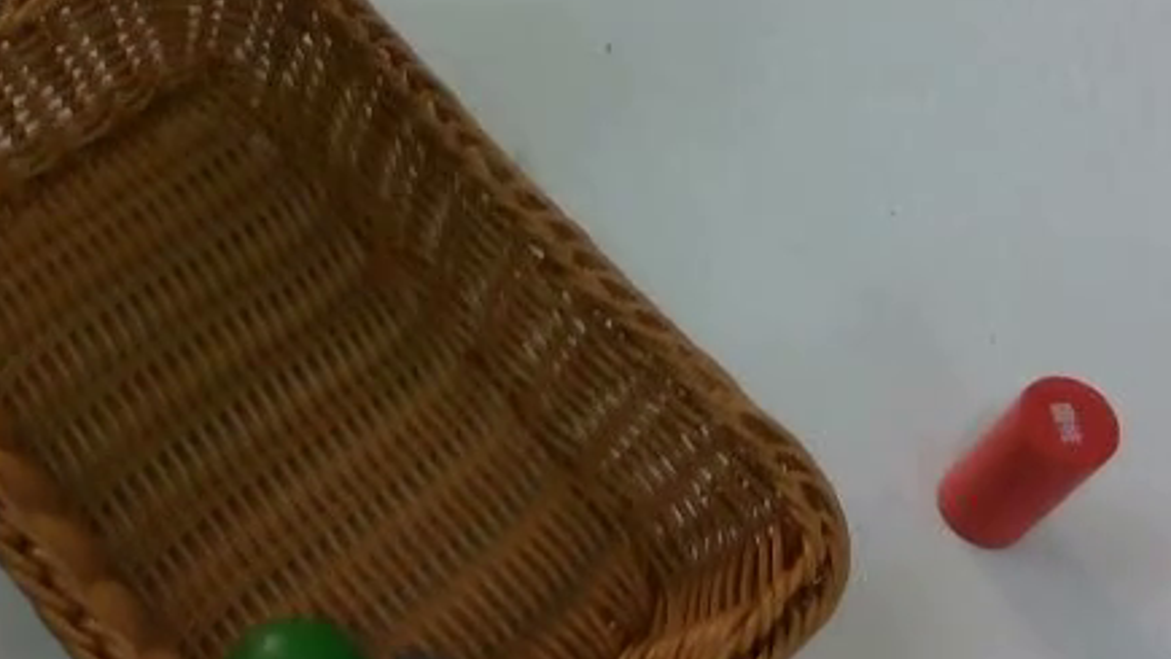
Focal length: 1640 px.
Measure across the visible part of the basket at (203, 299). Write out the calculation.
Physical size ≈ 18.6 cm
Edges: (33, 605), (558, 215)
Apparent size = sqrt((558 - 33)^2 + (605 - 215)^2) = 654 px
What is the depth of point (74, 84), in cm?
52.4
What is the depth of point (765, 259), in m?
0.553
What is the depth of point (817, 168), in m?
0.574
